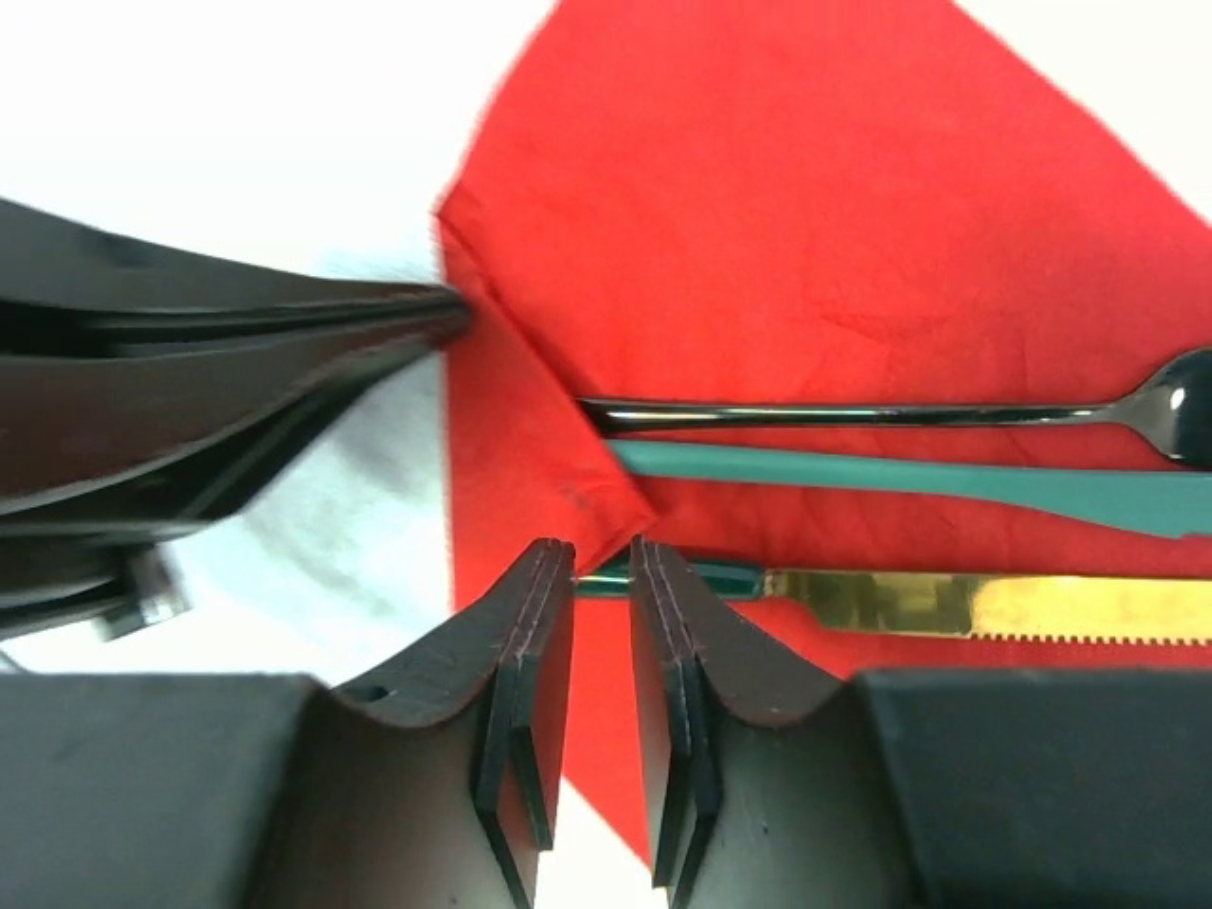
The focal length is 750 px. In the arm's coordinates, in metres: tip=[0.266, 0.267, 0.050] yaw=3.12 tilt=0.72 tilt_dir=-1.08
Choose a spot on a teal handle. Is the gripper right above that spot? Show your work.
Teal handle: at (1167, 502)
Going straight down, the gripper lands at: (660, 484)
Offset right in the picture ≈ 0.107 m
Offset up in the picture ≈ 0.010 m (as if seen from straight overhead; perspective puts the point's pixel below the landing spot)
Picture right, in the arm's axes = (cos(yaw), sin(yaw)) = (cos(3.12), sin(3.12)) = (-1.000, 0.022)
Picture up, in the arm's axes = (-sin(yaw), cos(yaw)) = (-0.022, -1.000)
Move = offset right × picture right + offset up × picture up = 0.107 × (-1.000, 0.022) + 0.010 × (-0.022, -1.000) = (-0.107, -0.008) m
Goal = tip + move = (0.266, 0.267) + (-0.107, -0.008) = (0.159, 0.259) m
Distance to move = √((-0.107)² + (-0.008)²) = 0.107 m
Lined up (within 0.02 m)? 0.107 ≥ 0.02, so no
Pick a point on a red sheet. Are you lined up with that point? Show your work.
Red sheet: at (739, 199)
Going straight down, the gripper lands at: (660, 484)
Offset right in the picture ≈ 0.017 m
Offset up in the picture ≈ 0.069 m
Picture right, in the arm's axes = (cos(yaw), sin(yaw)) = (cos(3.12), sin(3.12)) = (-1.000, 0.022)
Picture up, in the arm's axes = (-sin(yaw), cos(yaw)) = (-0.022, -1.000)
Move = offset right × picture right + offset up × picture up = 0.017 × (-1.000, 0.022) + 0.069 × (-0.022, -1.000) = (-0.019, -0.069) m
Goal = tip + move = (0.266, 0.267) + (-0.019, -0.069) = (0.247, 0.198) m
Distance to move = √((-0.019)² + (-0.069)²) = 0.072 m
Lined up (within 0.02 m)? 0.072 ≥ 0.02, so no
